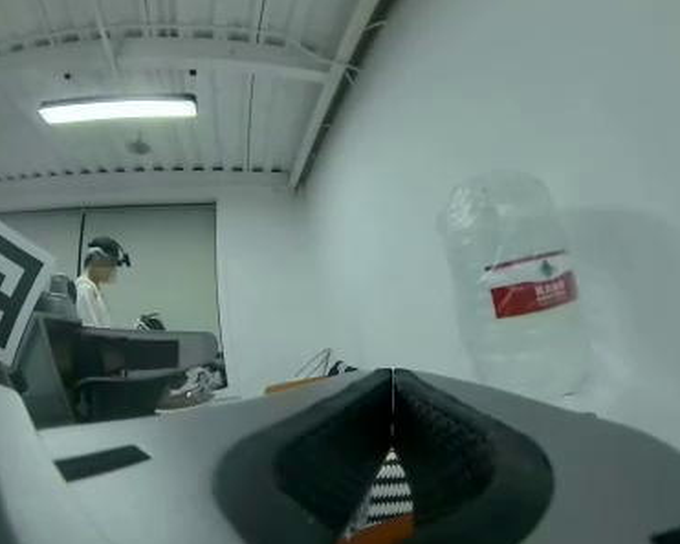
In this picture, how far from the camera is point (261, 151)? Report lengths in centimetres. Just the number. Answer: 290.6
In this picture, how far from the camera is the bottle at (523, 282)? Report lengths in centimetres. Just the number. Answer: 40.5
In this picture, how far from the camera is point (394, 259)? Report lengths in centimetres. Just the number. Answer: 132.2
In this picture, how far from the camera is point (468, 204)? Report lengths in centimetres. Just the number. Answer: 50.7
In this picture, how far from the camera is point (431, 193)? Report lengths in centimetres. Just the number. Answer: 99.5
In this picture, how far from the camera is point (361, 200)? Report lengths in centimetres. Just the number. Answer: 164.5
